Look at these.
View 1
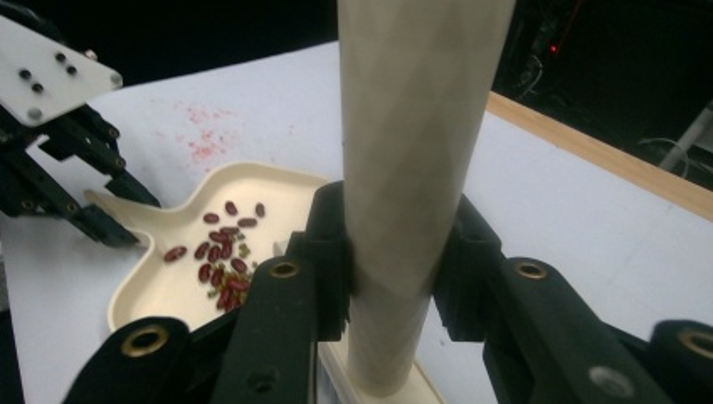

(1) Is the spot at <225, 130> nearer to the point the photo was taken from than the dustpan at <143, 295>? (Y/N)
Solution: N.
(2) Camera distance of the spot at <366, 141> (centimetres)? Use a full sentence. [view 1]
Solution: The camera sees the spot at <366, 141> at a depth of 6.3 cm.
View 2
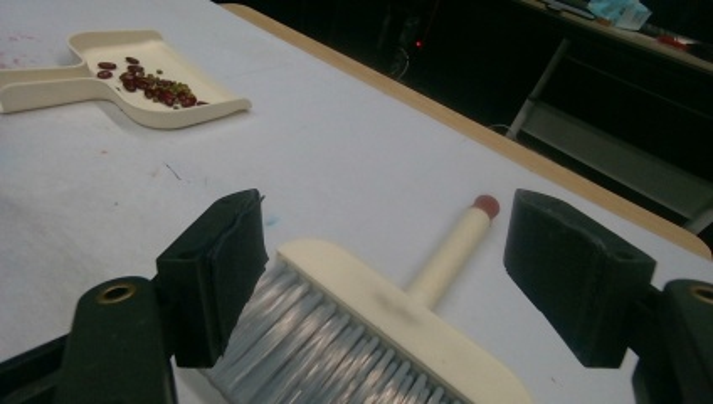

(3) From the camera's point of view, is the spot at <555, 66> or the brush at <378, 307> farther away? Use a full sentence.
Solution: Given the brush at <378, 307> and the spot at <555, 66>, the farther one from the lens is the spot at <555, 66>.
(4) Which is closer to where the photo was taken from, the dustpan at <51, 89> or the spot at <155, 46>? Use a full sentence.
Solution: Between the spot at <155, 46> and the dustpan at <51, 89>, the nearer to the camera turns out to be the dustpan at <51, 89>.
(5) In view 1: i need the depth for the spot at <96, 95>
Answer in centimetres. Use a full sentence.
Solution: The range from the camera to the spot at <96, 95> is 20.3 cm.
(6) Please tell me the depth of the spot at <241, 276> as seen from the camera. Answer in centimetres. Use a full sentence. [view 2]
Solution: From where the picture was taken, the spot at <241, 276> is about 8.2 cm away.
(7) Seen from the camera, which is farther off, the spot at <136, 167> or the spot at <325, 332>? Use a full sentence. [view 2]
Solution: Out of the spot at <136, 167> and the spot at <325, 332>, the one further from the camera is the spot at <136, 167>.
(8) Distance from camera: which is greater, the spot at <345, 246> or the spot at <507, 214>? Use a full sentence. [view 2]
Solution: Of the spot at <345, 246> and the spot at <507, 214>, the more remote from the camera is the spot at <507, 214>.
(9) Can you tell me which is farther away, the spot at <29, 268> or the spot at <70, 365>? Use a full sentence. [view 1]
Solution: From the camera's viewpoint, the farther of the spot at <29, 268> and the spot at <70, 365> is the spot at <29, 268>.
